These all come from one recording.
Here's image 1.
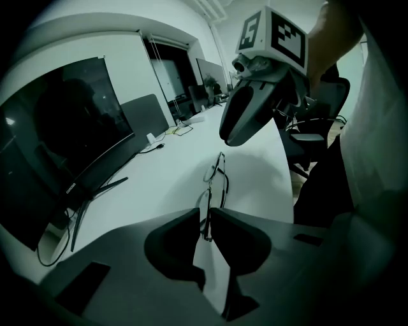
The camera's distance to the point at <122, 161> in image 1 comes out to 39.1 centimetres.
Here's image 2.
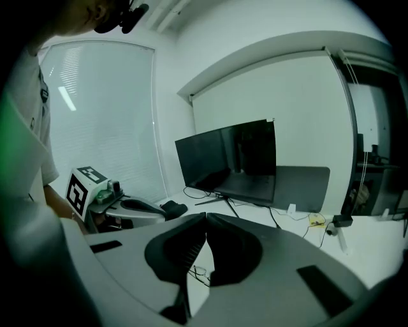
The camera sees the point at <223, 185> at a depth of 55.3 centimetres.
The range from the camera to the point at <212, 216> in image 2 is 10.1 centimetres.
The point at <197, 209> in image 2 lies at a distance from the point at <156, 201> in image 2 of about 47.5 centimetres.
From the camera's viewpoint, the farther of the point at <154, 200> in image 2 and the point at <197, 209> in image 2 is the point at <154, 200> in image 2.
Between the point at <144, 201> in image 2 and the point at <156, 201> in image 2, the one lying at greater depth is the point at <156, 201> in image 2.
